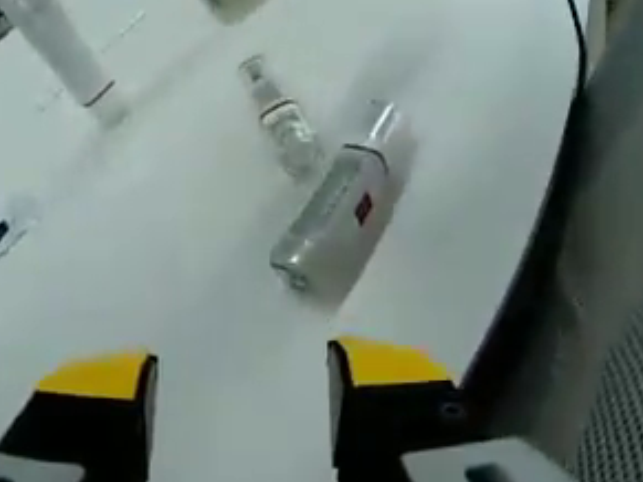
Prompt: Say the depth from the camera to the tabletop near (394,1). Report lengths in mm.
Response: 390 mm

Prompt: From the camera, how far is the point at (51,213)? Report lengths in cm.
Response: 36.3 cm

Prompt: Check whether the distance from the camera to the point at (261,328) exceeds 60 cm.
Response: no

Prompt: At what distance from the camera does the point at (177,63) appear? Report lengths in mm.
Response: 449 mm

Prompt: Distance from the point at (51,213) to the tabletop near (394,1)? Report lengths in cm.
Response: 37.1 cm

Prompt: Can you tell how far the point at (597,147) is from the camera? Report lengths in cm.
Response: 24.0 cm

